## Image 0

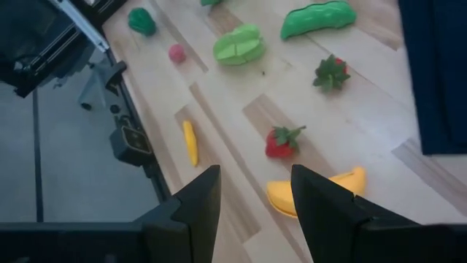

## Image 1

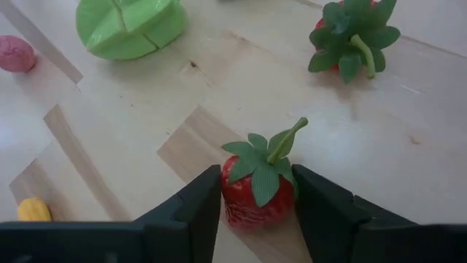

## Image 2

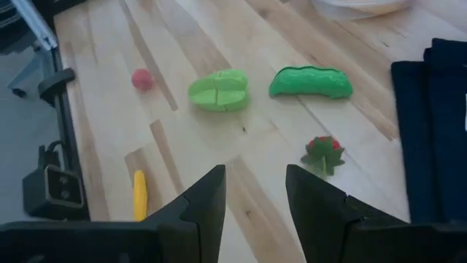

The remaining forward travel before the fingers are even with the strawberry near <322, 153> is 108 millimeters.
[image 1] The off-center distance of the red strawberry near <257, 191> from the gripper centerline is 2 millimeters to the left.
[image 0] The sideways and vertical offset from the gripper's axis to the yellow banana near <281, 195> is 34 millimeters to the right and 82 millimeters down.
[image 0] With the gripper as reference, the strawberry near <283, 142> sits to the right.
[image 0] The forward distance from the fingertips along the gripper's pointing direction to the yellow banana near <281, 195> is 100 millimeters.
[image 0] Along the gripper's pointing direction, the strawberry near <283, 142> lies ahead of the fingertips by 131 millimeters.
